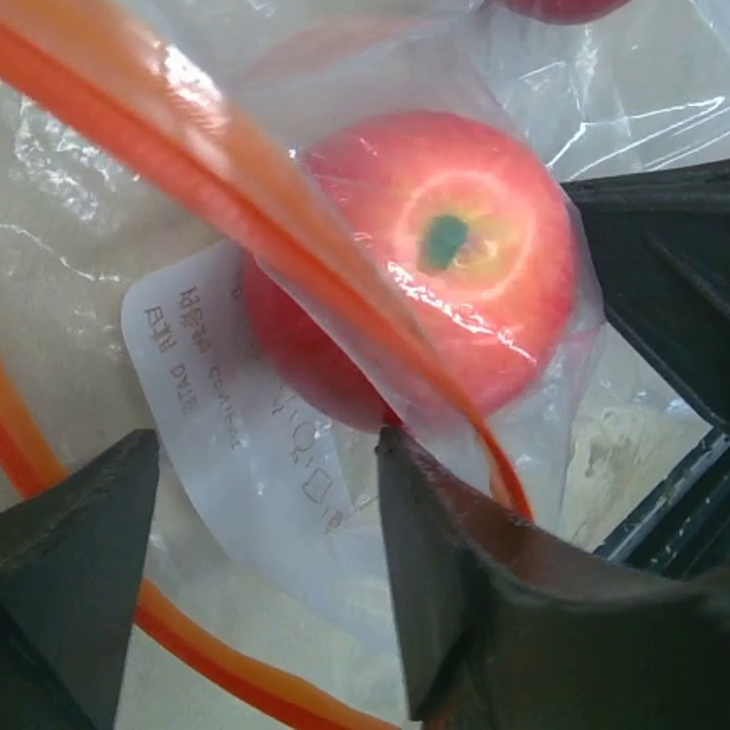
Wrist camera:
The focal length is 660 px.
The left/right displacement of the round red apple at 456,209 relative to the tool tip is 38 mm to the right.
The approach depth from the fingertips to the round red apple at 456,209 is about 21 mm.
